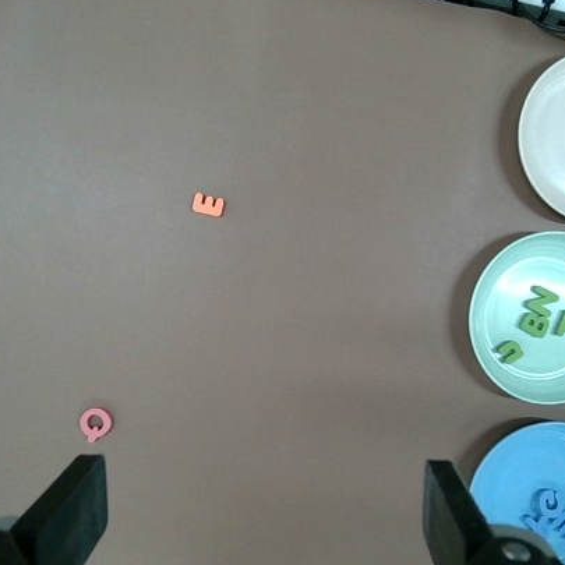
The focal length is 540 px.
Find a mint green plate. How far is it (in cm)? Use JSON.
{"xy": [554, 368], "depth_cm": 63.3}
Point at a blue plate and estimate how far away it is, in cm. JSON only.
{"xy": [551, 480], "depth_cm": 63.8}
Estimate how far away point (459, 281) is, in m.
0.63
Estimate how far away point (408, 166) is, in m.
0.61
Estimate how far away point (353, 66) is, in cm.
60.5
